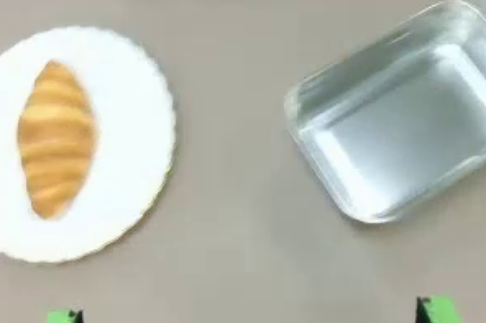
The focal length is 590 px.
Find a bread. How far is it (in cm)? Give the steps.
Position in the image: (56, 125)
Endpoints: (43, 69), (70, 203)
Apparent size = sqrt((70 - 43)^2 + (203 - 69)^2) = 137 px
Physical size: about 12.3 cm
Distance = focal length * physical size / apparent size = 590 * 12.3 / 137 = 53.0 cm
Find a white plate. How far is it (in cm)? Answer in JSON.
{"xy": [125, 86], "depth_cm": 52.8}
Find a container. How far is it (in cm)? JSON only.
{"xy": [424, 105], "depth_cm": 48.6}
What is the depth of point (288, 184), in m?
0.49
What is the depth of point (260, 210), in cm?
48.5
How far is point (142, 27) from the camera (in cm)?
55.6
